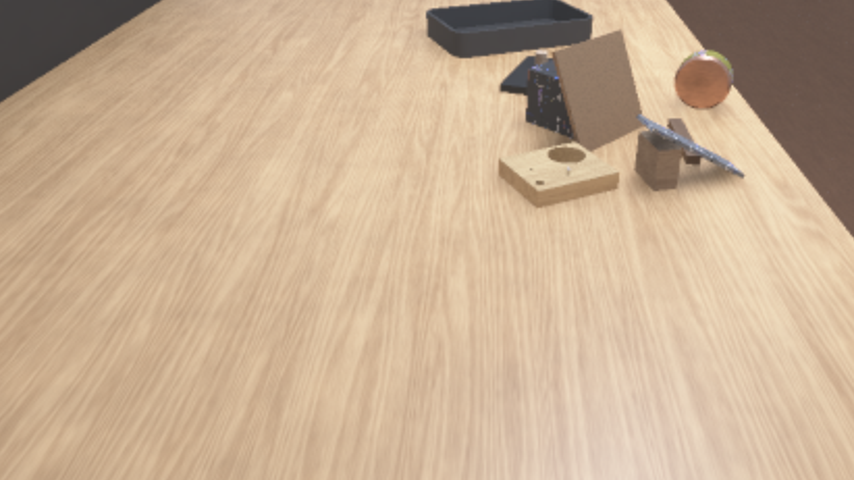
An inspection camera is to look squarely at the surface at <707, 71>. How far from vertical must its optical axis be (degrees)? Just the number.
89
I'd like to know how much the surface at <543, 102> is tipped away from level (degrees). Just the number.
90
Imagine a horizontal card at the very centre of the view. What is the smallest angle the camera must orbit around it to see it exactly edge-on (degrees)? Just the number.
31
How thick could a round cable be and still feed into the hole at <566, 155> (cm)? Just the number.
5.0
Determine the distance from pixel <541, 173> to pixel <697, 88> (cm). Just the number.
37.5
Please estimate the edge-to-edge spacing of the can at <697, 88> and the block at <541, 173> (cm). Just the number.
25.9
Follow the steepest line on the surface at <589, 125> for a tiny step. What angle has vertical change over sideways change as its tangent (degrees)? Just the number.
66
